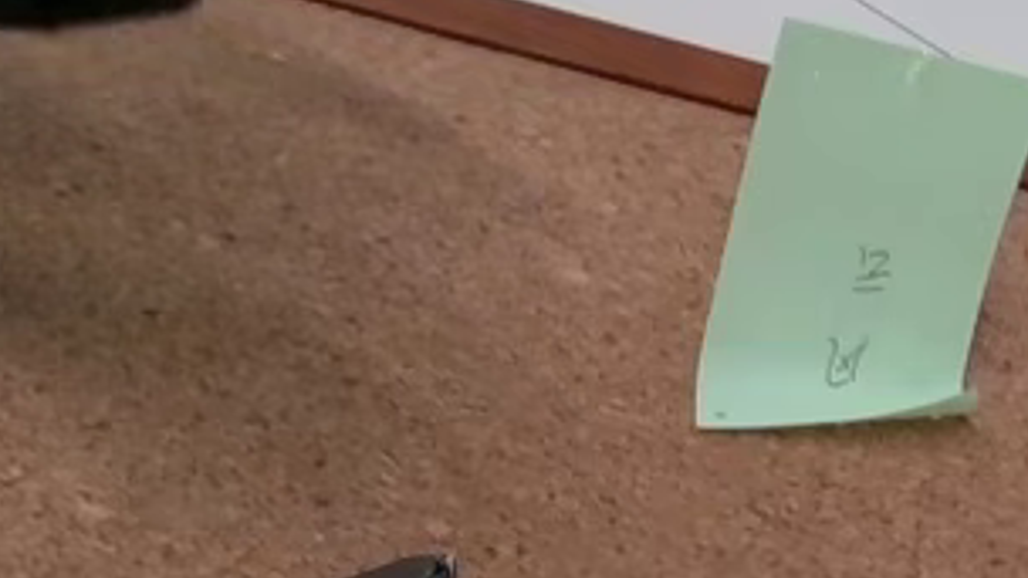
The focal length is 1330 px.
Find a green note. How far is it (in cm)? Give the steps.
Pixel: (891, 153)
Edge pixels: (825, 419), (916, 52)
Apparent size = √((916 − 825)² + (419 − 52)²) = 378 px
Real size ≈ 6.4 cm
Depth = focal length × real size / apparent size = 1330 × 6.4 / 378 = 22.5 cm
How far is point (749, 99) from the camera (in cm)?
28.4
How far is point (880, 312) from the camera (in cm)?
23.9
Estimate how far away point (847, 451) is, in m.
0.23
